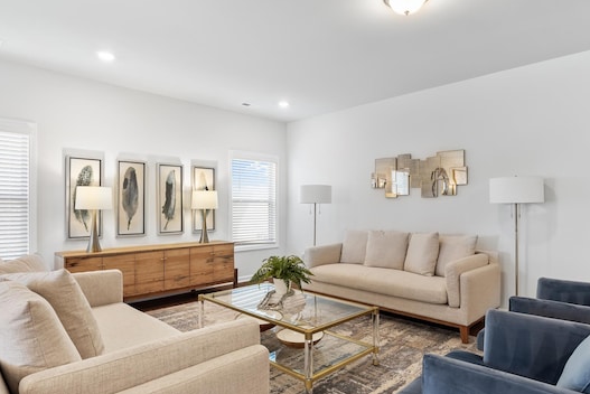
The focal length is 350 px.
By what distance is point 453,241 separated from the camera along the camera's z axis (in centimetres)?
391

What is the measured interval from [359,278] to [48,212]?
3555 mm

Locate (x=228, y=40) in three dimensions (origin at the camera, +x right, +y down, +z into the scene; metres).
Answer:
(-0.59, -1.41, 3.28)

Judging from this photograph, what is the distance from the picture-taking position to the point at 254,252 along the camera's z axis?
585cm

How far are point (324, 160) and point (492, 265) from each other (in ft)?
9.91

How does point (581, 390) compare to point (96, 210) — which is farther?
point (96, 210)

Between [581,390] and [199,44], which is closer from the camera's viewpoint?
[581,390]

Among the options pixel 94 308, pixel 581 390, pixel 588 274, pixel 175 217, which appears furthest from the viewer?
pixel 175 217

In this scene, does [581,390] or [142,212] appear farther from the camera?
[142,212]

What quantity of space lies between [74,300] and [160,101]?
394cm

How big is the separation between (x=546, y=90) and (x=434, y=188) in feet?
5.07

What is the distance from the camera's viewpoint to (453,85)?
168 inches

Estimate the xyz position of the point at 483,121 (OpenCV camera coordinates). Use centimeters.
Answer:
(219, -88, 403)

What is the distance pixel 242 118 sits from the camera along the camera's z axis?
19.0 ft

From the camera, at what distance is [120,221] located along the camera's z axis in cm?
453

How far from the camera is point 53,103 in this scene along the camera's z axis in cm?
412

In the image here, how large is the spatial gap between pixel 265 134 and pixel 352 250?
8.41 ft

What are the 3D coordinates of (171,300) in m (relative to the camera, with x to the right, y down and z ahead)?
(-1.61, 1.37, 4.70)

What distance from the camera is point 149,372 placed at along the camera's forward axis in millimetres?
1226

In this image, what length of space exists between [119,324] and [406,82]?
12.7ft

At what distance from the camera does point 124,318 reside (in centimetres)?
247

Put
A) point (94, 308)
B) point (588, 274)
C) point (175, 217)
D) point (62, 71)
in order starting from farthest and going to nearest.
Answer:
point (175, 217)
point (62, 71)
point (588, 274)
point (94, 308)

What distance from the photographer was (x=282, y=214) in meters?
6.33
